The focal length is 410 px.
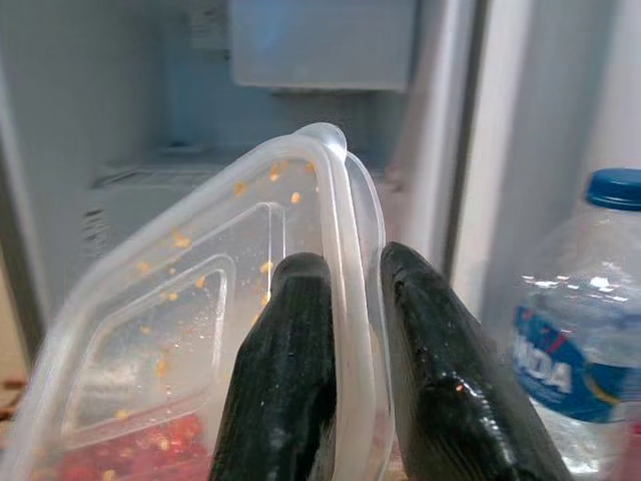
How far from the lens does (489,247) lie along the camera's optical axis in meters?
0.215

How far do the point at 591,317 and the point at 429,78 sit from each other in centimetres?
24.9

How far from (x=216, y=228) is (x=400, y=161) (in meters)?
0.322

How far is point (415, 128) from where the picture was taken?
0.387 metres

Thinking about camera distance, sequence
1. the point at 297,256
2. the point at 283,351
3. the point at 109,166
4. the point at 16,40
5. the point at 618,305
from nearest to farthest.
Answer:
the point at 283,351 < the point at 297,256 < the point at 618,305 < the point at 16,40 < the point at 109,166

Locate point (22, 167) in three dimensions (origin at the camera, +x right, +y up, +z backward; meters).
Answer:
(-0.257, 0.058, -0.343)

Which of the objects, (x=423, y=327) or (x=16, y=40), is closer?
(x=423, y=327)

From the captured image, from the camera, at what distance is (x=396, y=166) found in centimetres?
45.9

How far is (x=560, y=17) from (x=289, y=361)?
223 millimetres

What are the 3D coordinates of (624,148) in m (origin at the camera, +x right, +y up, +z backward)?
(0.156, 0.045, -0.207)

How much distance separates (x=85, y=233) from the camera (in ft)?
1.388

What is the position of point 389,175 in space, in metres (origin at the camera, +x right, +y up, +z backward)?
(0.079, 0.070, -0.473)

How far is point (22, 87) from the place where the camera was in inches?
13.42

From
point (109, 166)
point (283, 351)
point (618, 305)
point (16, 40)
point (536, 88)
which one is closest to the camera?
point (283, 351)

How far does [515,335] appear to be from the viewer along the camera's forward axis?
18.7 centimetres

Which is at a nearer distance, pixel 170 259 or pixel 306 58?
pixel 170 259

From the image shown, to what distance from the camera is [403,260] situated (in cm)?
8.2

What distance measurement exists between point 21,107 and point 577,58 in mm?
409

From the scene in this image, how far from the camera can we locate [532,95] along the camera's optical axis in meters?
0.205

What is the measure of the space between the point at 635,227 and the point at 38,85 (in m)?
0.445

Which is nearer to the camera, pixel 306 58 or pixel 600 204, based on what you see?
pixel 600 204

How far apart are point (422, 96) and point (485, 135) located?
13.4 cm

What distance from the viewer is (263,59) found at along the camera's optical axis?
391 millimetres
